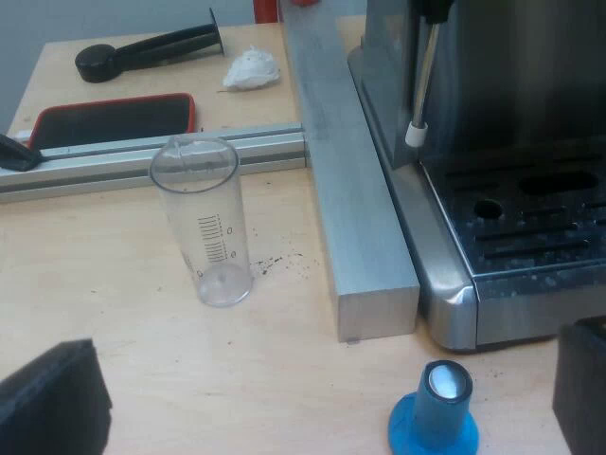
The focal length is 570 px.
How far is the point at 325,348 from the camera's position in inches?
14.90

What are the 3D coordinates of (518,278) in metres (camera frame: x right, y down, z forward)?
(0.123, 0.021, 0.343)

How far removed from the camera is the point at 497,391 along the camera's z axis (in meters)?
0.35

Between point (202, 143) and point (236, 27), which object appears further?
point (236, 27)

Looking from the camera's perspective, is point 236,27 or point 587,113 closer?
point 587,113

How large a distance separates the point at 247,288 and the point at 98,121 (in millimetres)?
245

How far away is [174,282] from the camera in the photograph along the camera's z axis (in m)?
0.42

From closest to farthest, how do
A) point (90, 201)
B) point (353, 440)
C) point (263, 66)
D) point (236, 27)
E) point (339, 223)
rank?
1. point (353, 440)
2. point (339, 223)
3. point (90, 201)
4. point (263, 66)
5. point (236, 27)

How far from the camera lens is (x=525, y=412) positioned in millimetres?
343

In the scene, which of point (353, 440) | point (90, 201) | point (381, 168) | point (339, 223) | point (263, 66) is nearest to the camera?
point (353, 440)

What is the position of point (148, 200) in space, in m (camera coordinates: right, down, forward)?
(-0.137, -0.035, 0.485)

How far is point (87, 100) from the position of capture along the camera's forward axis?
0.59 m

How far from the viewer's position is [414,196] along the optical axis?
0.40m

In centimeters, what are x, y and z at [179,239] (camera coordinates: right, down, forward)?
(-8.2, -0.2, 36.0)

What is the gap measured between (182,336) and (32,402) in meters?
0.30

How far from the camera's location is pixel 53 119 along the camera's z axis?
0.54 m

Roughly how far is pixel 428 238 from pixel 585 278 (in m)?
0.09

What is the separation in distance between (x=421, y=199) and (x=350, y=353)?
0.12 metres

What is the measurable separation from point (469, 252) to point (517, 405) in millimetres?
95

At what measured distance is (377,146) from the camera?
442 mm

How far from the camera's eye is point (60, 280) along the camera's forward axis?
429 millimetres

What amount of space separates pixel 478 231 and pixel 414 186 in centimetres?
6.0

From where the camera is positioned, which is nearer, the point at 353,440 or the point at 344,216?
the point at 353,440
